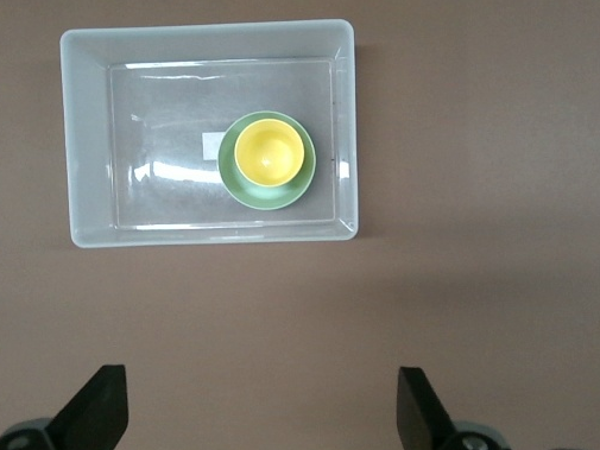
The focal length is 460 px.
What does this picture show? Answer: A yellow bowl sits inside a green bowl in a clear plastic bin on a plain brown surface, with two black gripper fingers at the bottom edge.
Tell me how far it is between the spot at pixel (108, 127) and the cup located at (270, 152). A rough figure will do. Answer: 22 cm
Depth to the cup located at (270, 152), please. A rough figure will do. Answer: Depth: 56 cm.
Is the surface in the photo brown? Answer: Yes, it is brown.
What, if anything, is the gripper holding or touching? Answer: The gripper isn't holding or touching anything.
